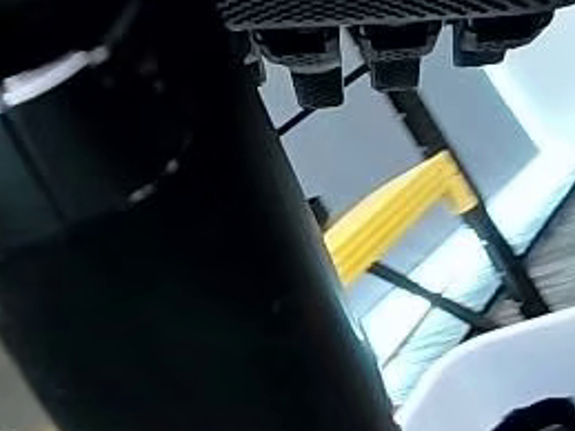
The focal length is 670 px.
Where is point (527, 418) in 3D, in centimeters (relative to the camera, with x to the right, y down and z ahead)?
(16.9, 14.3, 45.4)

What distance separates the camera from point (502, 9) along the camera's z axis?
80 millimetres

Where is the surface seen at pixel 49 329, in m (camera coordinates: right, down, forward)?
(-0.022, 0.010, 0.062)

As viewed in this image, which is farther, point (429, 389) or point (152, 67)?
point (429, 389)

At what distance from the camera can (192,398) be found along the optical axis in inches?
2.53

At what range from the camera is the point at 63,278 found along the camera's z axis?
2.32 inches

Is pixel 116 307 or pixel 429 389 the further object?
pixel 429 389

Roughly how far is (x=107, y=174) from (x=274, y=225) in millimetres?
17

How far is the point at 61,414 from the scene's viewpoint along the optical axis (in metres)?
0.07

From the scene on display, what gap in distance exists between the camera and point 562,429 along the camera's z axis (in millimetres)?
436

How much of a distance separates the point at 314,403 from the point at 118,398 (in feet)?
0.07

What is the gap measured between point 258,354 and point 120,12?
3.2 centimetres

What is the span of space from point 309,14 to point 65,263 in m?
0.04

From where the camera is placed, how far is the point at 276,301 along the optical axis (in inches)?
2.55

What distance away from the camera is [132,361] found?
0.06 metres

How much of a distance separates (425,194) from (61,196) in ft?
2.79

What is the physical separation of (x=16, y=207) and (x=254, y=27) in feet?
0.14

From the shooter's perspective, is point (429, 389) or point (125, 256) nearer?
point (125, 256)

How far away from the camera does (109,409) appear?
0.07 metres

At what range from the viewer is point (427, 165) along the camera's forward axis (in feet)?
2.99

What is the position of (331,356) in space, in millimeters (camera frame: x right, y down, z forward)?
(5, 15, 71)
